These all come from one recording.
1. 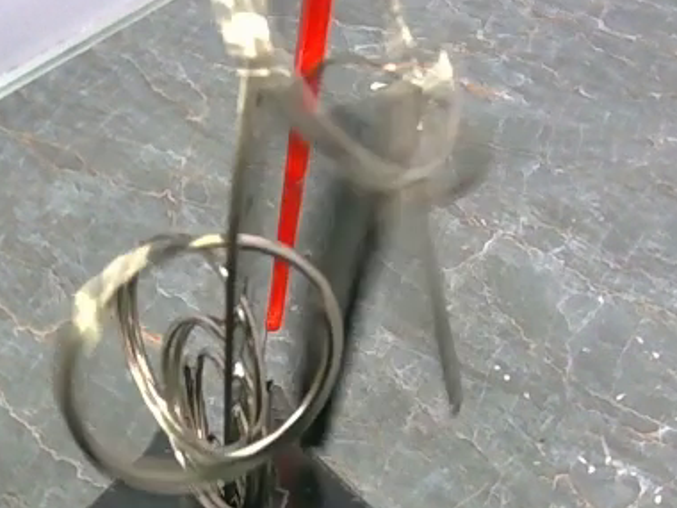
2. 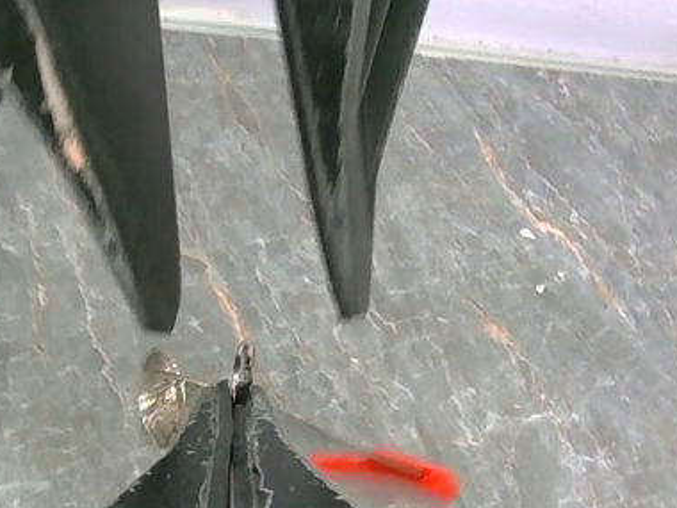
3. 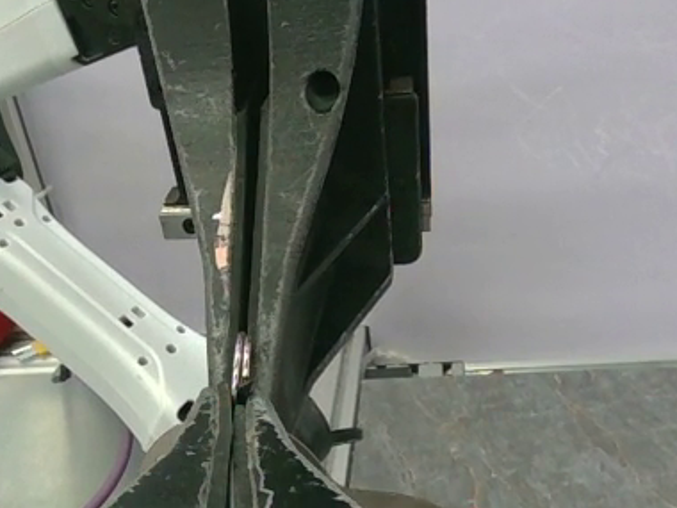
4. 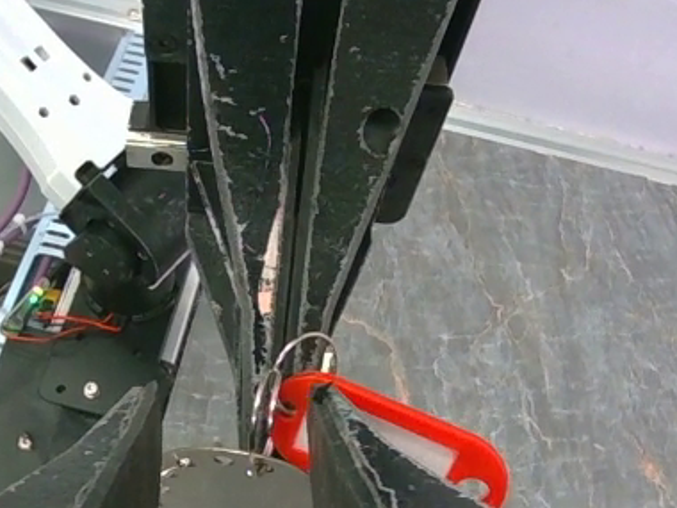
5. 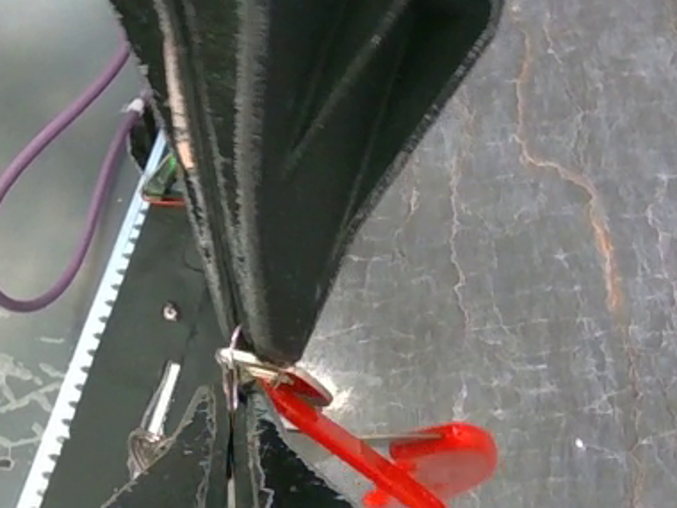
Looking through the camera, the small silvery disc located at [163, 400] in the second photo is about 41.7 cm away.
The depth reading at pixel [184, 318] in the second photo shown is 45.2 cm.
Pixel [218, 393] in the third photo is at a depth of 13.5 cm.
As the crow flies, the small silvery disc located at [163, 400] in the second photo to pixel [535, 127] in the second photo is 39.1 cm.
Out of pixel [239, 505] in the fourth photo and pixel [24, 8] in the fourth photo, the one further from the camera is pixel [24, 8] in the fourth photo.
